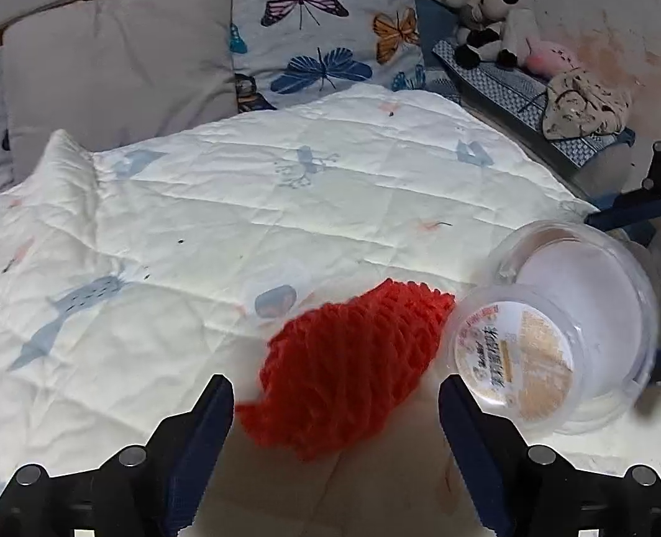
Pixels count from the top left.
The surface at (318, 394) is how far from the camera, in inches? 4.7in
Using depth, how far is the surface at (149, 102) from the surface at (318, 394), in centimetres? 82.9cm
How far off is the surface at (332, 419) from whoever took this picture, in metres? 0.120m
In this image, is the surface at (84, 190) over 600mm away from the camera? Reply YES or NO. NO
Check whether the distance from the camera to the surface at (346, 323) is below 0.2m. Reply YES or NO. YES
